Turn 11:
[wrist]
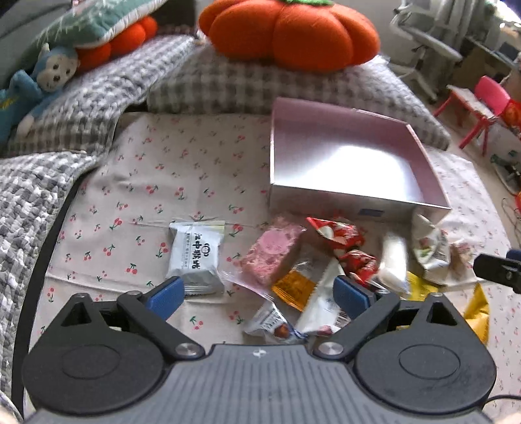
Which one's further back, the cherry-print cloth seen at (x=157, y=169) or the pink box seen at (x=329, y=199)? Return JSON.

{"value": "cherry-print cloth"}

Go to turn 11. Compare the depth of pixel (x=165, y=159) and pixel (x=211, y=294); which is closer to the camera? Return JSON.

{"value": "pixel (x=211, y=294)"}

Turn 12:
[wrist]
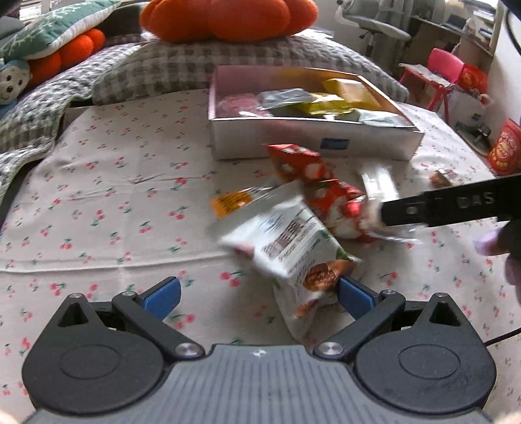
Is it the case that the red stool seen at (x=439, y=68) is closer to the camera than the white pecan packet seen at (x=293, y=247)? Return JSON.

{"value": false}

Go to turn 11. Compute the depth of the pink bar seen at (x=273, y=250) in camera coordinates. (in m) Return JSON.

{"value_m": 0.235}

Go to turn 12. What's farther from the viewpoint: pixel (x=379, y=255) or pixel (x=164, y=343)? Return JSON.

{"value": "pixel (x=379, y=255)"}

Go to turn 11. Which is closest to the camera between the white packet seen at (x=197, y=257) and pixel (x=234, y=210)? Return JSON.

{"value": "white packet seen at (x=197, y=257)"}

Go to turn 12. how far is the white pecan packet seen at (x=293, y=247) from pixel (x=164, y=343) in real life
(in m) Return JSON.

{"value_m": 0.097}

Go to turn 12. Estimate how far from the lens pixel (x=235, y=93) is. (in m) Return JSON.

{"value_m": 0.348}

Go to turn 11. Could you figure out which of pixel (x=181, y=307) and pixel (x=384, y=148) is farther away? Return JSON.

{"value": "pixel (x=384, y=148)"}

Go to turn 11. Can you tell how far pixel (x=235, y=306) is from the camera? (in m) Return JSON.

{"value_m": 0.227}

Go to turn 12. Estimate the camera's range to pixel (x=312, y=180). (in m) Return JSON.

{"value_m": 0.189}

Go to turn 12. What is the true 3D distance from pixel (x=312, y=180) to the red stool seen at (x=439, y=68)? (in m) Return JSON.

{"value_m": 1.786}

